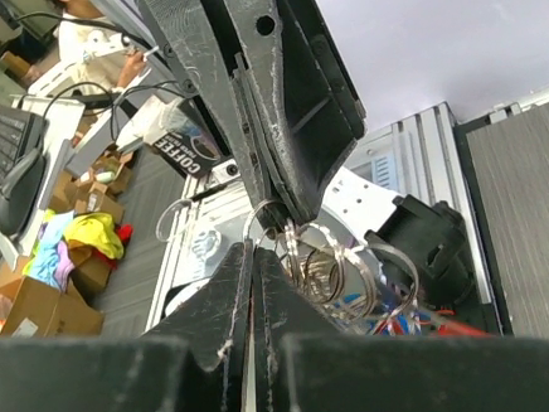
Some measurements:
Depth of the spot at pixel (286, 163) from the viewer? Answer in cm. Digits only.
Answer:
16.3
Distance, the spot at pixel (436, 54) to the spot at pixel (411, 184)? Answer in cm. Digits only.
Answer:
18.7
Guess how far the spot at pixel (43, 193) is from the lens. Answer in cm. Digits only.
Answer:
52.2
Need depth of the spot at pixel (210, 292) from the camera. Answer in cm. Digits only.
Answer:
10.4
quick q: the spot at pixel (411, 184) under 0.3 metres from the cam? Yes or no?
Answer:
No
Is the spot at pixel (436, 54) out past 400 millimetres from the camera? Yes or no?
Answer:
Yes
